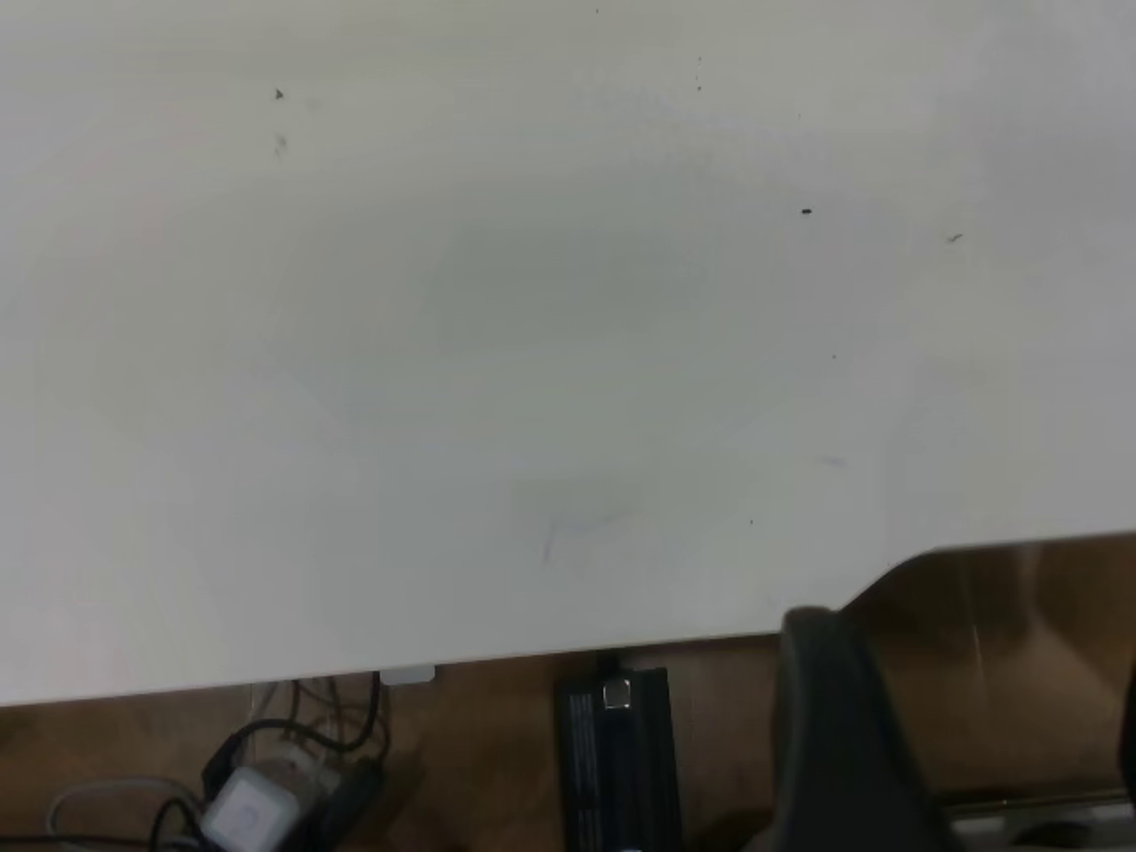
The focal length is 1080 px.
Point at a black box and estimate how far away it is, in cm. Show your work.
Location: (613, 764)
Opposite edges: (560, 768), (675, 757)
Size in the image = √((675 − 560)² + (768 − 757)²) = 116 px
Real size ≈ 12.8 cm
Depth = focal length × real size / size in the image = 1080 × 12.8 / 116 = 119.2 cm
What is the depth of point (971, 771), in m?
1.234
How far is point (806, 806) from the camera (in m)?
0.086
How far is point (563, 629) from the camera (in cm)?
39.2
